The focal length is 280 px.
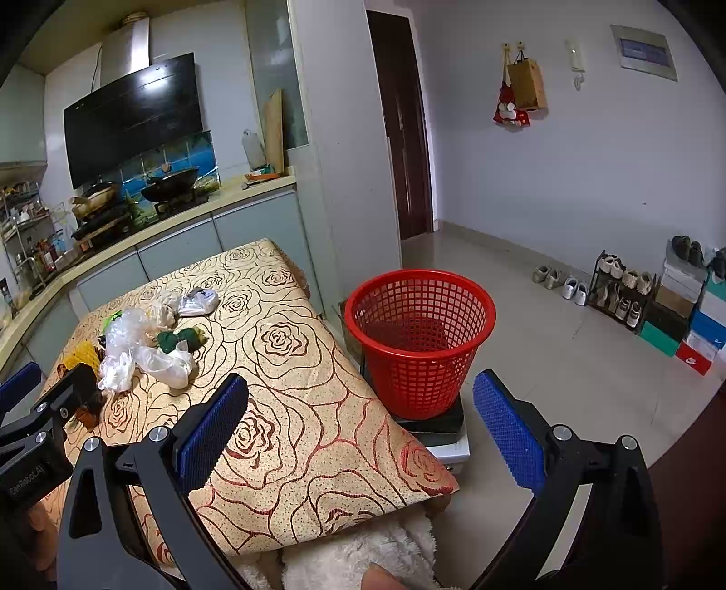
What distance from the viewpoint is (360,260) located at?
1.14 m

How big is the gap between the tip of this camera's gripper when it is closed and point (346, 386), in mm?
148

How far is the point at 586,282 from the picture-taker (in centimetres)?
132.3

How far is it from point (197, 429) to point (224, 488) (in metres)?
0.17

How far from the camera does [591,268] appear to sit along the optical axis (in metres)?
1.32

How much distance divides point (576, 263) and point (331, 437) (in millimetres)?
1896

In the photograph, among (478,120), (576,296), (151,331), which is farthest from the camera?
(478,120)

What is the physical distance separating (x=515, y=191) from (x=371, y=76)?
132.0 centimetres

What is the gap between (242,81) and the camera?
3.842 feet

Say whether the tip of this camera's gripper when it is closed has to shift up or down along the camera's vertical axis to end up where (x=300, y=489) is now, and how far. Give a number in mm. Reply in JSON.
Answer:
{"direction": "down", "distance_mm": 117}

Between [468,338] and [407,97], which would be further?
[407,97]

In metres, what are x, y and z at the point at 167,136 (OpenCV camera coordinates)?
(-1.042, -0.870, 1.041)

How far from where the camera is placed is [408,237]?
2.37m

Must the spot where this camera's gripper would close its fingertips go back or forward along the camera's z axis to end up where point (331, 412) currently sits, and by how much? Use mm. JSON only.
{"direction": "forward", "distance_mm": 112}

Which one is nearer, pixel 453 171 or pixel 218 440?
pixel 218 440

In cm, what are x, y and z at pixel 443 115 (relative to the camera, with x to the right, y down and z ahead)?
(65.9, -145.7, 181.5)

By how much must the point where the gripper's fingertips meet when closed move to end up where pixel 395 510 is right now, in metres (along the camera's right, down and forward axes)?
(0.028, 0.141, 0.053)

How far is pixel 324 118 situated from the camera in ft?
2.67

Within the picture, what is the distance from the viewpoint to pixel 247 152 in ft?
4.49

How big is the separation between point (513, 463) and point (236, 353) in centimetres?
33.3

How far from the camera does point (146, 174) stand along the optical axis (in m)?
1.12

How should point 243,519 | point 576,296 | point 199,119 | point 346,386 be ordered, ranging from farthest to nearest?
point 576,296 → point 199,119 → point 346,386 → point 243,519

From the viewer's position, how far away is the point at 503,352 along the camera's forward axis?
111.0cm

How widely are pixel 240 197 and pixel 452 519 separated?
4.474ft

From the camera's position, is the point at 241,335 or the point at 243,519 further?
the point at 241,335

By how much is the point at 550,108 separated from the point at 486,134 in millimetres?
563

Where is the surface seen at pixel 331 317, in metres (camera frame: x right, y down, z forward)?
(-0.146, 0.099, 1.402)
